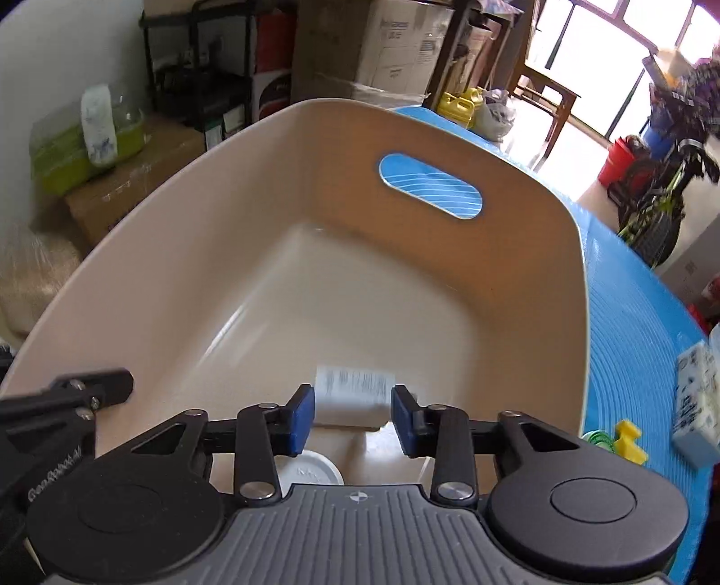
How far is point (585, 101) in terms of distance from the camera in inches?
75.04

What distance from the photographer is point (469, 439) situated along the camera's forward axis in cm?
7.7

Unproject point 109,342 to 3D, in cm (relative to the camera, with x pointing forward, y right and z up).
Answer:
(13.0, -12.2, -1.2)

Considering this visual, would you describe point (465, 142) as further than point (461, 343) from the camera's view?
No

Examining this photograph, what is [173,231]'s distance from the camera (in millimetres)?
149

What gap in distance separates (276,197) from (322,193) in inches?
1.83

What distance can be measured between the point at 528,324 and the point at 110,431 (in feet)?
0.841

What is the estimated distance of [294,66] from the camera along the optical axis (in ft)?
2.461

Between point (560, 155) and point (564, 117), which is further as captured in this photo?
point (560, 155)

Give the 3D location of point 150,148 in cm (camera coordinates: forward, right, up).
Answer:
(66.6, -54.3, 44.0)

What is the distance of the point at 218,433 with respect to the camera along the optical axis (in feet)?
0.276

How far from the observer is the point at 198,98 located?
2.190 ft

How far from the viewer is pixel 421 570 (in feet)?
0.126

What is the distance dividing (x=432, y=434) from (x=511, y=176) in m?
0.182

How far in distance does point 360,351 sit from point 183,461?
0.178 m

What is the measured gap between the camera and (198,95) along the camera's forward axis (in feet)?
2.163

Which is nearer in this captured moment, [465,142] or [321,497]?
[321,497]

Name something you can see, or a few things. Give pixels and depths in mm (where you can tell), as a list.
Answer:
- white boxy charger (353, 398)
- ribbed blue mat (630, 342): 292 mm
- tub (188, 252): 168 mm
